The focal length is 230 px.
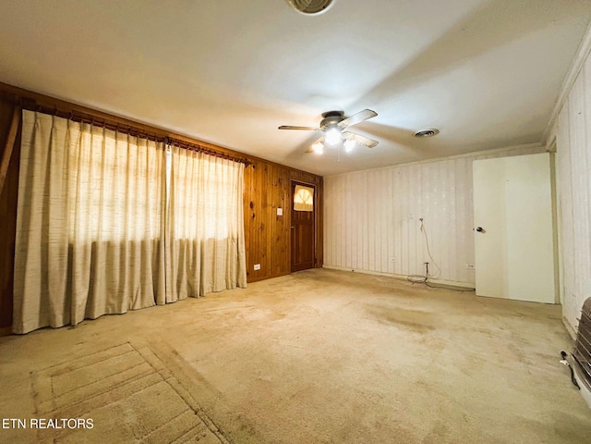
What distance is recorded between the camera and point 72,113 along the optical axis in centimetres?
246

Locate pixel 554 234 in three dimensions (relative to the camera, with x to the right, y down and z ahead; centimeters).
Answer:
(353, 17, 311)

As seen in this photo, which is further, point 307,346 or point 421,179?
point 421,179

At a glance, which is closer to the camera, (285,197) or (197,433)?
(197,433)

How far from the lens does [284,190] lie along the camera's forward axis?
5.02 metres

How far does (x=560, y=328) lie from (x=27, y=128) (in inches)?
224

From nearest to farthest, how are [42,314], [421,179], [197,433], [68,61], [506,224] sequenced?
[197,433] → [68,61] → [42,314] → [506,224] → [421,179]

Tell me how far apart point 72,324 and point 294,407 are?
2.54 m

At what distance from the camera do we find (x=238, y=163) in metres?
3.99

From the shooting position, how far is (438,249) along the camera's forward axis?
435 centimetres

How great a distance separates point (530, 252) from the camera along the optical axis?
3.23 metres

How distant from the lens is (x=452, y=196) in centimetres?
423

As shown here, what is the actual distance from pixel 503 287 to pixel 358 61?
3.78 metres

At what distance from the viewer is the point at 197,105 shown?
252 centimetres

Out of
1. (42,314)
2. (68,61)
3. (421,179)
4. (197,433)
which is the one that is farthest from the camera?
(421,179)

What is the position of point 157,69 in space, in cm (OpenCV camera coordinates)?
(-117, -129, 193)

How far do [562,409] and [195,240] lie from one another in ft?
12.3

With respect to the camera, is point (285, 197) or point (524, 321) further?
point (285, 197)

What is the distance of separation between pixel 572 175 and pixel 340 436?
293 centimetres

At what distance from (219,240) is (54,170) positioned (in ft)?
6.57

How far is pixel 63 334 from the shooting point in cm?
217

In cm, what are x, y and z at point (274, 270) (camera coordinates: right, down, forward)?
(-43, 101, 473)

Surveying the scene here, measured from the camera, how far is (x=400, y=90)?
86.0 inches
